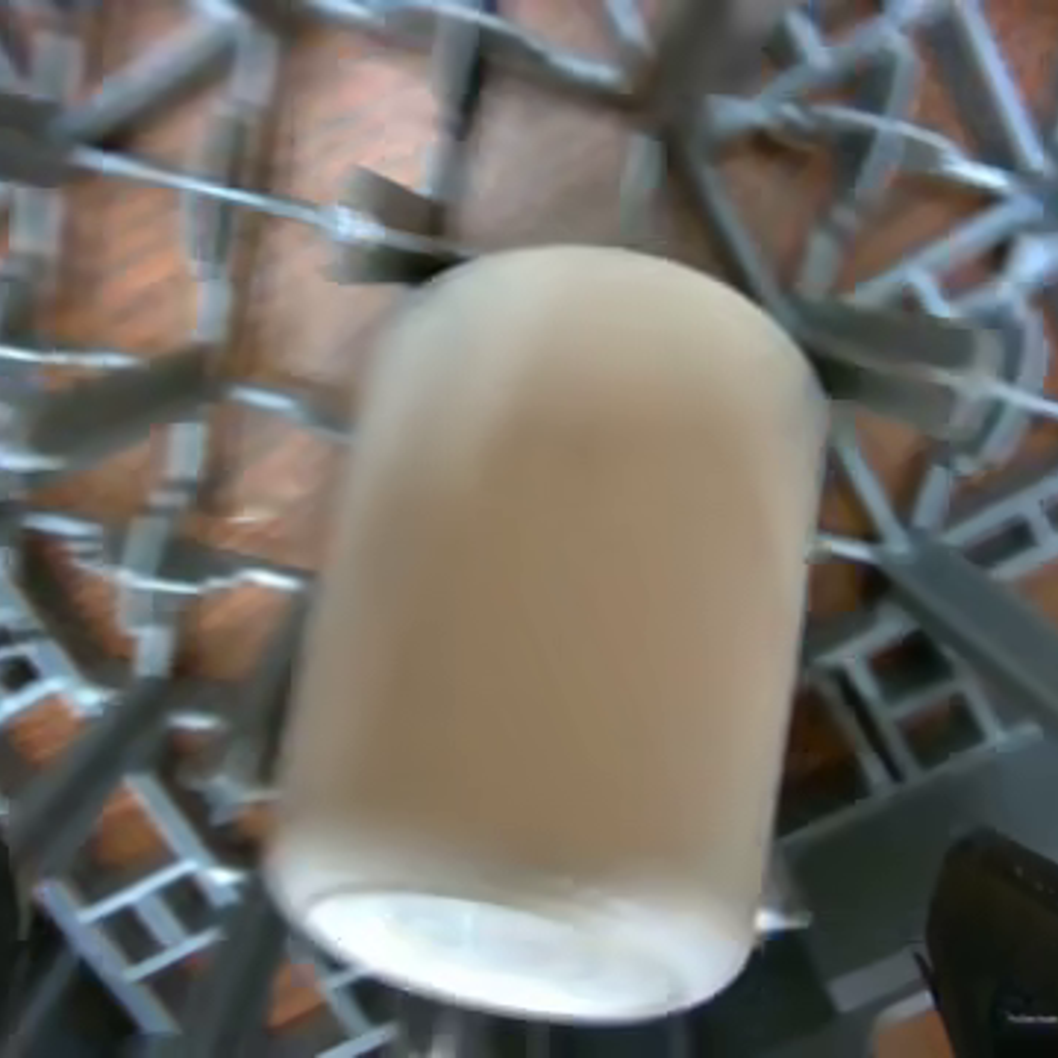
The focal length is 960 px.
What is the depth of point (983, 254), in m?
0.18
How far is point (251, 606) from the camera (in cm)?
19.9
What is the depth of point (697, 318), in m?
0.12
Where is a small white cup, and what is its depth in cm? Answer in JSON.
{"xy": [553, 621], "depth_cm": 10.5}
